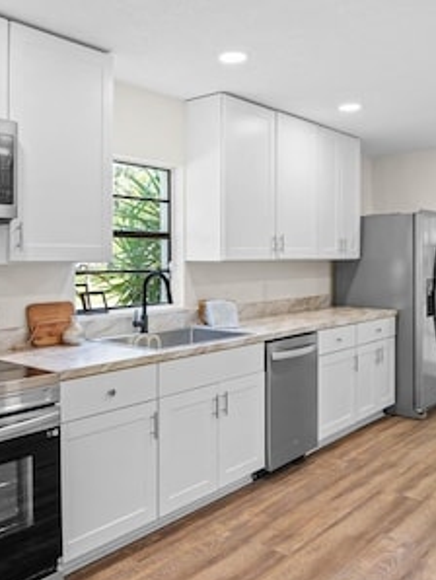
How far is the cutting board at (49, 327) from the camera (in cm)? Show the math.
Opposite edges: (25, 321), (73, 321)
True size ≈ 25.4 cm
Size in pixels = 73 − 25 = 48 px
Focal length ≈ 600 px
Depth = focal length × true size ÷ size in pixels = 600 × 25.4 ÷ 48 = 317.5 cm
